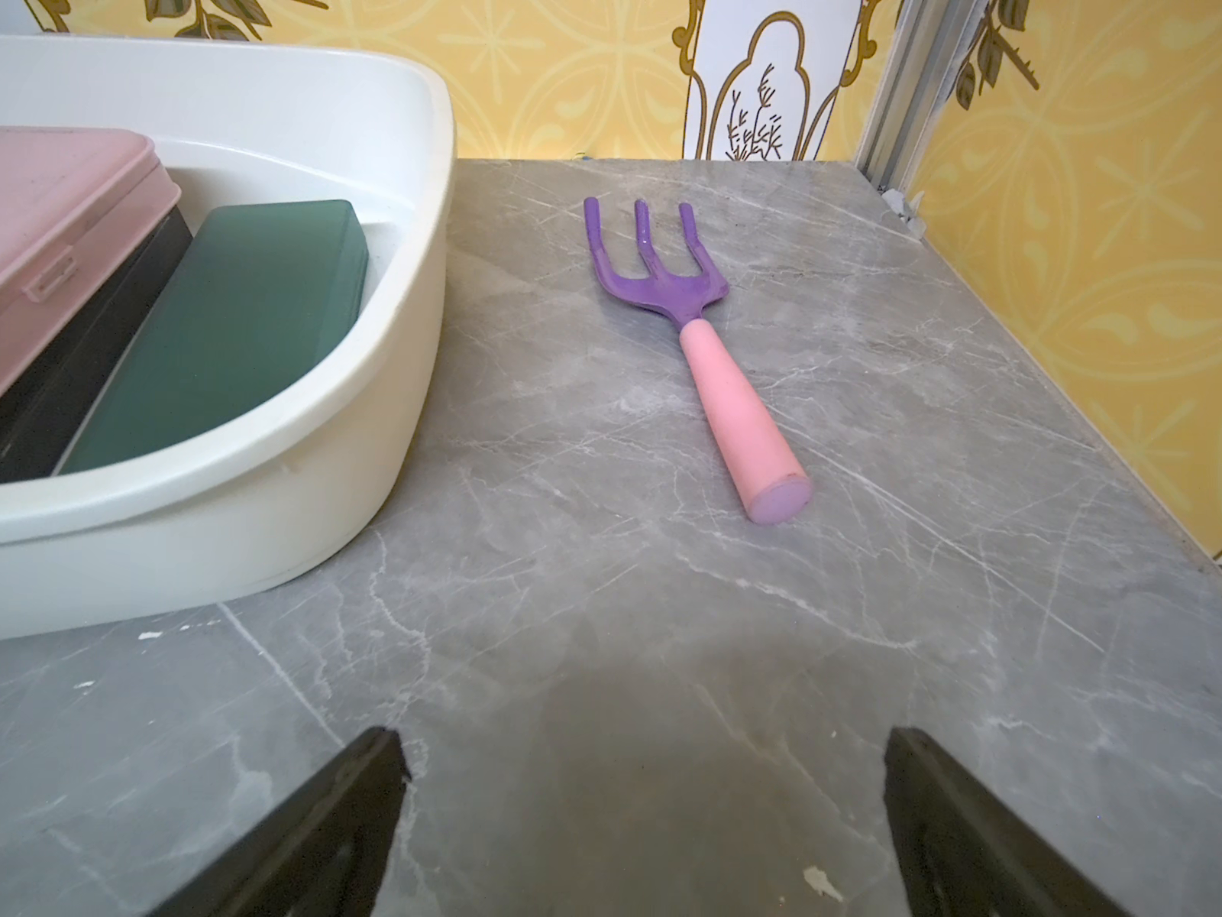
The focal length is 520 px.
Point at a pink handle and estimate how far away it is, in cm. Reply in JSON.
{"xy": [769, 479], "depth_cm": 19.1}
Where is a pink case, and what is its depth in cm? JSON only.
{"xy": [21, 212], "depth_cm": 19.7}
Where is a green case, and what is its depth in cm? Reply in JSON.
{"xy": [255, 307], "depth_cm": 21.9}
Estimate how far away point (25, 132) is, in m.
0.23
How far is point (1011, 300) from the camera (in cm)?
36.5
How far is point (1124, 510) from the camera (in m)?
0.22
